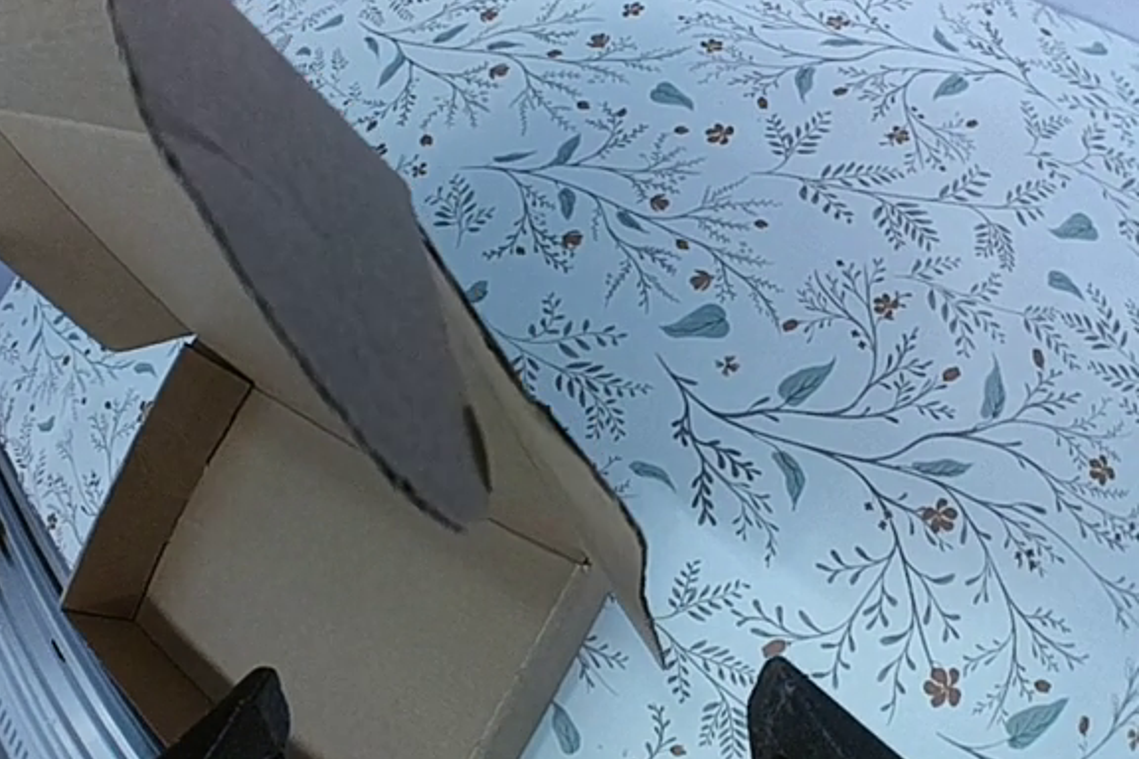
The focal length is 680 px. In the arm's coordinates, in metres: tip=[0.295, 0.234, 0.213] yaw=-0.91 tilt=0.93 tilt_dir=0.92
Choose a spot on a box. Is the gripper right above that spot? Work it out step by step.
Box: pixel (345, 508)
Spot straight below the gripper: (671, 671)
Error right in the picture ~ -0.164 m
Error up in the picture ~ 0.090 m
Picture right, in the arm's axes = (cos(yaw), sin(yaw)) = (cos(-0.91), sin(-0.91)) = (0.614, -0.790)
Picture up, in the arm's axes = (-sin(yaw), cos(yaw)) = (0.790, 0.614)
Move = error right * picture right + error up * picture up = -0.164 * (0.614, -0.790) + 0.090 * (0.790, 0.614) = (-0.030, 0.185) m
Goal = tip + move = (0.295, 0.234) + (-0.030, 0.185) = (0.265, 0.419) m
Length of the move = sqrt((-0.030)**2 + 0.185**2) = 0.187 m
Lined up (within 0.02 m)? 0.187 >= 0.02, so no
